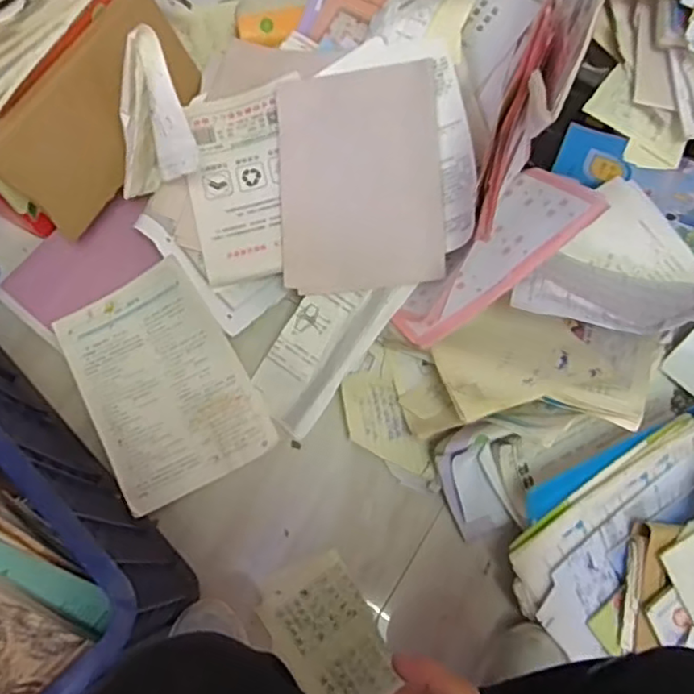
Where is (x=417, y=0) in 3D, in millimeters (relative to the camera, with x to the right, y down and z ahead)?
(90, -444, 808)

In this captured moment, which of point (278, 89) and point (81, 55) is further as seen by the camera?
point (278, 89)

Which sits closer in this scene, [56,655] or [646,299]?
[56,655]

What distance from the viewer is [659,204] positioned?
2.670 feet

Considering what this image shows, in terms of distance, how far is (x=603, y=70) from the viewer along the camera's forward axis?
700 mm

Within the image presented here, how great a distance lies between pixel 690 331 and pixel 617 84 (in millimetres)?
331

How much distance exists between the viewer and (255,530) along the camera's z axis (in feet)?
2.54

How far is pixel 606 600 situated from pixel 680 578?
0.278 feet

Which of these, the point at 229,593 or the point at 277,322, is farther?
the point at 277,322

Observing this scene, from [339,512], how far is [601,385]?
1.134 feet

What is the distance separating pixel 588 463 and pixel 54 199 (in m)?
0.72

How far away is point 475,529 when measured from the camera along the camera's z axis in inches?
30.20

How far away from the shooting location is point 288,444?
2.627 ft

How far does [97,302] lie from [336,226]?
0.34m

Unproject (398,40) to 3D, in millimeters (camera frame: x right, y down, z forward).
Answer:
(65, -384, 790)

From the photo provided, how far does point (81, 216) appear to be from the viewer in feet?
2.63

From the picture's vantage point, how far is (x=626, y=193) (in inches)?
31.98

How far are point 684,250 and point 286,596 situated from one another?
0.69m

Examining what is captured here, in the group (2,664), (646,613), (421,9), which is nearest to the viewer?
(2,664)

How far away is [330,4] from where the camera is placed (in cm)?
88.0

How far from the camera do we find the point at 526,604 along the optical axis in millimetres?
707

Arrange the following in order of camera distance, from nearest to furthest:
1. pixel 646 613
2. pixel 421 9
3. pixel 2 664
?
pixel 2 664 < pixel 646 613 < pixel 421 9

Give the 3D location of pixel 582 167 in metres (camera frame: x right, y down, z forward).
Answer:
(0.312, -0.238, 0.836)
